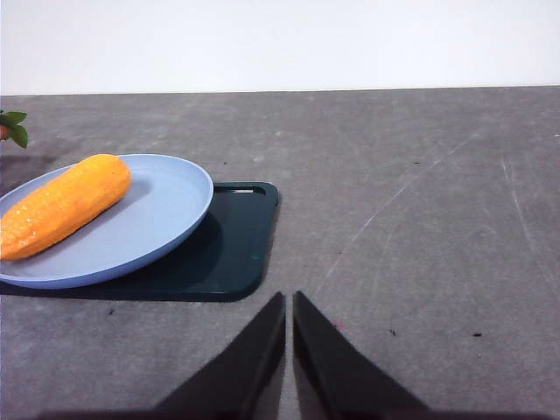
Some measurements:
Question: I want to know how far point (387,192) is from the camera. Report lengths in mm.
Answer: Roughly 403 mm.

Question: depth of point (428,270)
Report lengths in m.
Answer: About 0.304 m from the camera.

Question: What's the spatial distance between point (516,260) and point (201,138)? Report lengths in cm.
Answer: Approximately 40.2 cm.

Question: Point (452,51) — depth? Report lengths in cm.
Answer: 64.8 cm or so.

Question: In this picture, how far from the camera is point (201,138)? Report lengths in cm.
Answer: The camera is 54.4 cm from point (201,138).

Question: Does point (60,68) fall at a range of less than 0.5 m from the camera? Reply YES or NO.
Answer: NO

